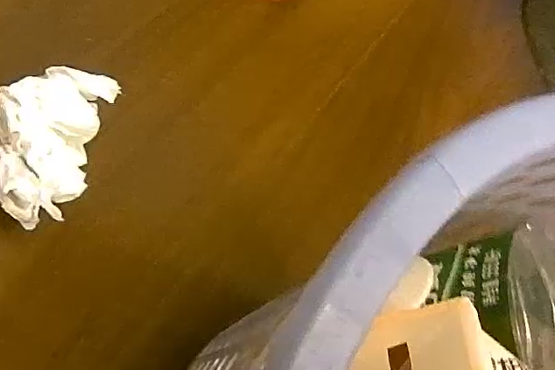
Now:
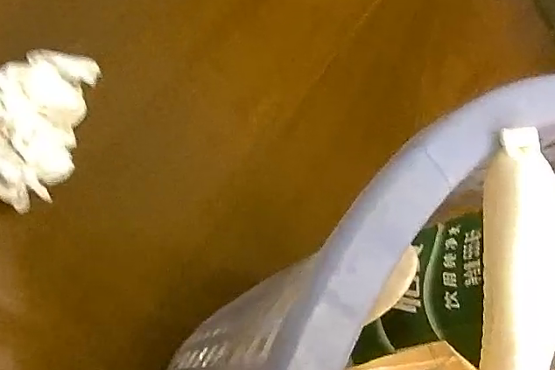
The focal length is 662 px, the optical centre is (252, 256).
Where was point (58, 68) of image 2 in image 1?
[75, 85]
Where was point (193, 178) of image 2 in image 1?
[200, 204]
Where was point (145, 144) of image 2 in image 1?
[156, 167]
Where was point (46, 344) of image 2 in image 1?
[47, 368]
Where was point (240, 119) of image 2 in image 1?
[248, 146]
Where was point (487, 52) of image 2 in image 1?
[482, 89]
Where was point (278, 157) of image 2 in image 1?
[283, 186]
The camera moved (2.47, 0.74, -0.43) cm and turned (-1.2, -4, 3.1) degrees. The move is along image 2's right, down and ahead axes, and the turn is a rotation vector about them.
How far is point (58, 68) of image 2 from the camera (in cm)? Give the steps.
Match in image 1: (75, 85)
Lens distortion: too large to triangulate
Estimated depth ≈ 24.9 cm
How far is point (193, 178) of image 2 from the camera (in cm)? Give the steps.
Match in image 1: (200, 204)
Lens distortion: small
With the camera's turn undone = (200, 204) rotated by (1.2, 4, -3.1) degrees = (243, 192)
Parallax in x = 243 - 193 = 50 px
Pixels from centre = 243 - 252 = -9 px
Depth = (focal length · move right - pixels from centre · move ahead) / parallax = (662 · 2.47 - (-9) · (-0.43)) / 50 = (1635.14 - 3.87) / 50 = 1631.27 / 50 = 32.6 cm
